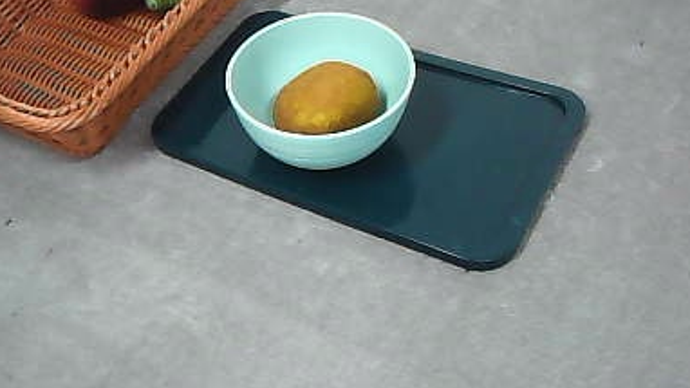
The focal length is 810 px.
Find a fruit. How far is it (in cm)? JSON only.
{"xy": [327, 98], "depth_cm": 51.8}
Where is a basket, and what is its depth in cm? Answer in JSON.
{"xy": [22, 47], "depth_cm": 64.9}
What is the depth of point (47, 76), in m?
0.623
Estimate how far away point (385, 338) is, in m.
0.461
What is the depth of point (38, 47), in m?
0.647
